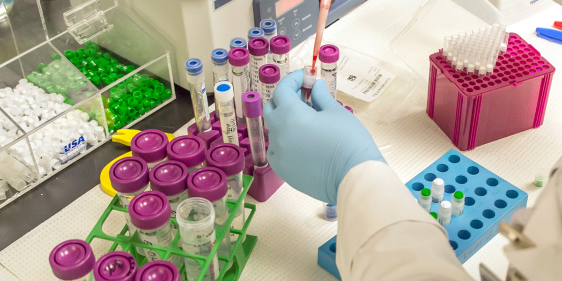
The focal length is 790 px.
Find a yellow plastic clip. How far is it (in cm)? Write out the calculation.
Location: (123, 140)
Edge pixels: (101, 186), (137, 129)
Size in pixels = √((137 − 101)² + (186 − 129)²) = 67 px
Actual size ≈ 7.4 cm
Distance from the camera = focal length × actual size / size in pixels = 790 × 7.4 / 67 = 87.3 cm
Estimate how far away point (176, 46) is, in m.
0.908
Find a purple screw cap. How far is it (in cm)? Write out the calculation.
Location: (149, 210)
Edge pixels: (129, 214), (169, 205)
Size in pixels = √((169 − 129)² + (214 − 205)²) = 41 px
Actual size ≈ 3.4 cm
Distance from the camera = focal length × actual size / size in pixels = 790 × 3.4 / 41 = 65.5 cm
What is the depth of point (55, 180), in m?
0.845
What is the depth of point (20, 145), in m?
0.834
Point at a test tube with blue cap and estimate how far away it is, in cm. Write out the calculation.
Location: (198, 94)
Edge pixels: (192, 58), (204, 131)
Size in pixels = √((204 − 192)² + (131 − 58)²) = 74 px
Actual size ≈ 7.5 cm
Distance from the camera = focal length × actual size / size in pixels = 790 × 7.5 / 74 = 80.1 cm
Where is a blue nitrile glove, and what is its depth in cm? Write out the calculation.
Location: (314, 139)
Edge pixels: (278, 84), (341, 181)
Size in pixels = √((341 − 278)² + (181 − 84)²) = 116 px
Actual size ≈ 10.1 cm
Distance from the camera = focal length × actual size / size in pixels = 790 × 10.1 / 116 = 68.8 cm
